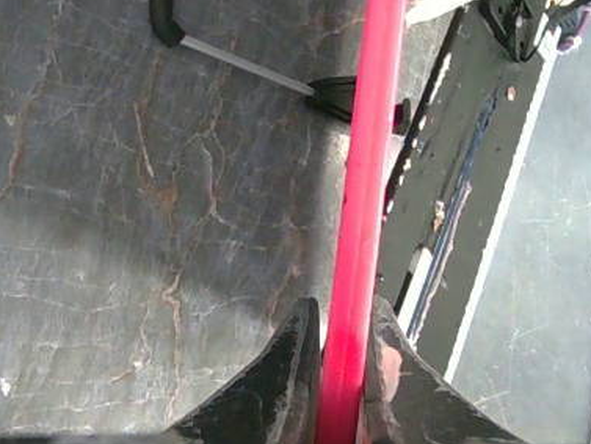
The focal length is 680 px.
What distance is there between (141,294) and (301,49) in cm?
16.2

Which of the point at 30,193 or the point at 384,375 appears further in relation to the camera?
the point at 30,193

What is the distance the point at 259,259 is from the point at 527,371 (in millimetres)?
315

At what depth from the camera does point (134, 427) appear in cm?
31.7

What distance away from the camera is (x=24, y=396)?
282mm

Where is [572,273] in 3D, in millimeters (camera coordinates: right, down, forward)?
(263, 49, 623)

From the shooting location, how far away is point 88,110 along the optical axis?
0.298m

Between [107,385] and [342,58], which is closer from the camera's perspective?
[107,385]

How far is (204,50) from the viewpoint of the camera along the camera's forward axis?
0.336 meters

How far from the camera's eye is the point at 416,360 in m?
0.104

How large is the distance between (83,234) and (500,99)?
35.5 cm

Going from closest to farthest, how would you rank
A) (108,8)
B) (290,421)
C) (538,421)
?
(290,421) < (108,8) < (538,421)

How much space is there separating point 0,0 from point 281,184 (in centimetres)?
16.2

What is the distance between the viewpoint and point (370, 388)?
98 millimetres

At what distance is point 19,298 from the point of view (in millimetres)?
281

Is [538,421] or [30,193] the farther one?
[538,421]

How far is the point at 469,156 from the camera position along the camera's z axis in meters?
0.498

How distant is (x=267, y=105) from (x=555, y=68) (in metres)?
0.343

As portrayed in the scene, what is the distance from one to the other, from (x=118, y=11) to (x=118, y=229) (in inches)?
3.80

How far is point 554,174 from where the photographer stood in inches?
23.30

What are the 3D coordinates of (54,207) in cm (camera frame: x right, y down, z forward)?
(-9.9, -0.6, 28.9)

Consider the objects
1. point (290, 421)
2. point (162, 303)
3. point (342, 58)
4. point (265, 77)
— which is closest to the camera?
point (290, 421)

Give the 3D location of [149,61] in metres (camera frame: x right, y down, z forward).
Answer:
(-0.066, -0.073, 0.318)
